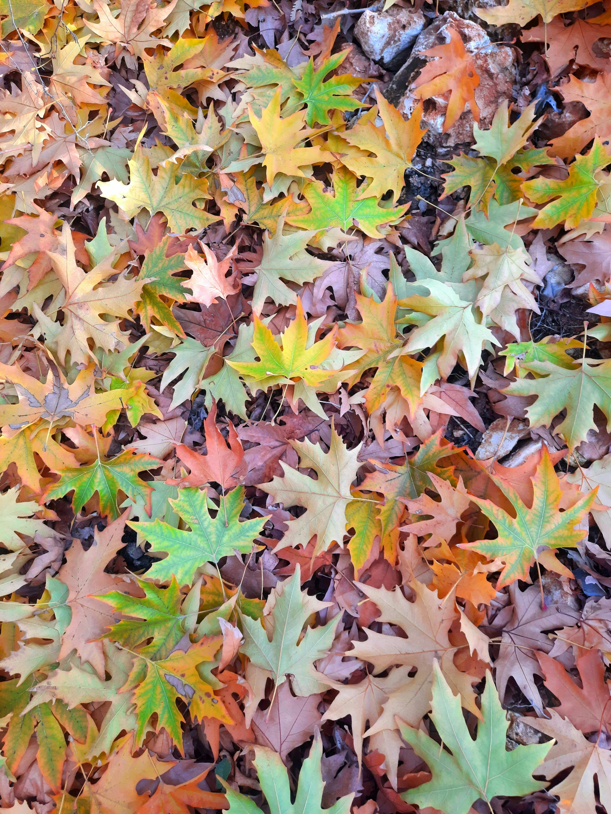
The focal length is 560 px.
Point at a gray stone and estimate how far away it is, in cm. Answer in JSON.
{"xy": [389, 34], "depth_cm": 81.5}
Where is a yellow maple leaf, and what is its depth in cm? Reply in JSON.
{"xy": [284, 141], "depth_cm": 74.8}
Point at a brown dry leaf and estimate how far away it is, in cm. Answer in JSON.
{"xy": [527, 639], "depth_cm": 64.4}
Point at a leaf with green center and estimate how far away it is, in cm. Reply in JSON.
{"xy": [531, 526], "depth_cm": 60.9}
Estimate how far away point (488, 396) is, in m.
0.731
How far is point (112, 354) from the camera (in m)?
0.756
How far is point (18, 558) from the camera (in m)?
0.729
